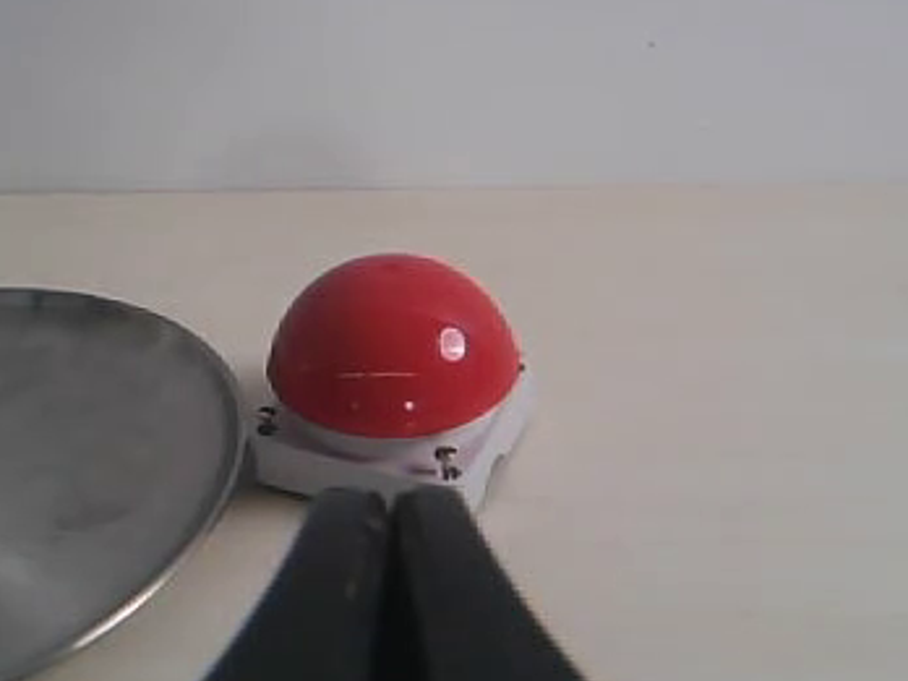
1. I'm aiming for the plate near column 139, row 564: left or right from here?
left
2. What is the depth value of the red button near column 392, row 345? In centimetres, please. No need to be exact. Leave out the unit.
45
3. Check whether the end effector's approach axis comes within 5 cm of the red button near column 392, row 345.
No.
